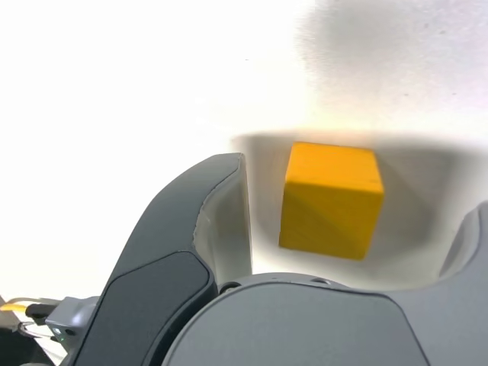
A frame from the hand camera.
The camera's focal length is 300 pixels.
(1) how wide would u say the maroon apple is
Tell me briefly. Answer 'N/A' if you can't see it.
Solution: N/A
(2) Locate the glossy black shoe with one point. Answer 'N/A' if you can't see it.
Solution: N/A
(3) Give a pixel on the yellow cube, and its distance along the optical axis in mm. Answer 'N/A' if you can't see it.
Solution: (x=332, y=199), 123 millimeters
